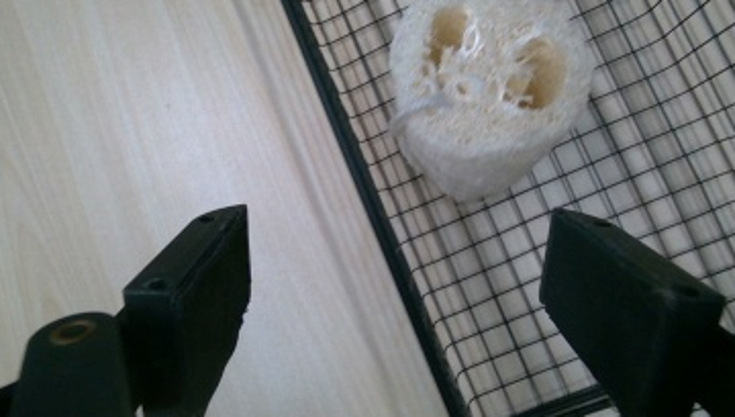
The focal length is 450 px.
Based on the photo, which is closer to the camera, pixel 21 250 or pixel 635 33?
pixel 635 33

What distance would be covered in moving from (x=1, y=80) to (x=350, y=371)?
25.0cm

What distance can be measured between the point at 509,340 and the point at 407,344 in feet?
0.154

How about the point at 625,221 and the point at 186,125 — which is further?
the point at 186,125

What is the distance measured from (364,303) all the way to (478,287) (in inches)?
2.14

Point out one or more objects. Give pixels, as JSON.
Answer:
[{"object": "black wire basket", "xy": [656, 140]}]

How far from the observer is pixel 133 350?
6.6cm

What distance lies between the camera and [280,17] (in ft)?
0.737

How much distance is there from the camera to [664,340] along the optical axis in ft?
0.216

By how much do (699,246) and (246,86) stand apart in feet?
0.740

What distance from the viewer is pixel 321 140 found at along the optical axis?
0.722 feet

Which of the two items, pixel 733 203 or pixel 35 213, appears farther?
pixel 35 213

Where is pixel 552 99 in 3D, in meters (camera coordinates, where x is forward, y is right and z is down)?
(0.132, 0.054, -0.032)

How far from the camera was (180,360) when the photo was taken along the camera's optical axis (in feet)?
0.220

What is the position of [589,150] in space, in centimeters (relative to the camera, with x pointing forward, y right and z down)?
(20.7, 10.2, -2.7)

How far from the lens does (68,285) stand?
0.231 metres

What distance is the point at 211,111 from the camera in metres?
0.226

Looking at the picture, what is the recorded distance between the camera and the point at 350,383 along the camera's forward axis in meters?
0.215
